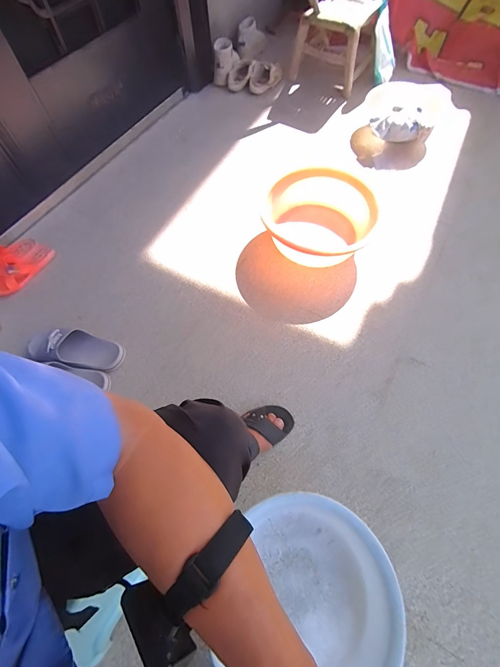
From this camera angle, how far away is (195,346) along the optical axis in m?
0.943

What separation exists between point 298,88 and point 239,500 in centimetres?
184.4

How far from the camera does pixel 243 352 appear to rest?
36.93 inches

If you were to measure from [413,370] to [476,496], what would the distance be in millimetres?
336

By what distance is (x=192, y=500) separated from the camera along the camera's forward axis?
252 millimetres

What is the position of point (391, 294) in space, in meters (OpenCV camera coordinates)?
(0.469, -0.130, 1.023)

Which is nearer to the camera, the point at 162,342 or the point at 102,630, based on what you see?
the point at 102,630

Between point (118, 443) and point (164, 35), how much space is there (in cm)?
165.8

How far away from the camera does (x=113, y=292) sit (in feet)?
3.411

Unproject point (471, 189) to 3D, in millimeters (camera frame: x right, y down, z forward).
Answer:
(900, -586, 1250)

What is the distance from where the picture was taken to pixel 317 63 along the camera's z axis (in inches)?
57.34

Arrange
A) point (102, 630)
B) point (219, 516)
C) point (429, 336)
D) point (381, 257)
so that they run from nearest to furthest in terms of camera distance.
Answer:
1. point (219, 516)
2. point (102, 630)
3. point (429, 336)
4. point (381, 257)

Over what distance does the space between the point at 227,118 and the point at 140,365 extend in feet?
4.146

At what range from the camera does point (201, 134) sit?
1.437 meters

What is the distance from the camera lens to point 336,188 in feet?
3.476

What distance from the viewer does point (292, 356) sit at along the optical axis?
93.3 centimetres

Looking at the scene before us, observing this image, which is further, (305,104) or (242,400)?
(305,104)

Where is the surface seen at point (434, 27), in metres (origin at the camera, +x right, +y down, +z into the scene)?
(0.988, -1.638, 1.648)

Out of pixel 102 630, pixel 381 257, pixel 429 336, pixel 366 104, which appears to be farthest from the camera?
pixel 366 104

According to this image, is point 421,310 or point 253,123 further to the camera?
point 253,123

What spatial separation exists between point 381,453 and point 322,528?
24.8cm

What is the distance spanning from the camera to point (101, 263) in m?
1.091

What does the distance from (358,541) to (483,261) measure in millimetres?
1022
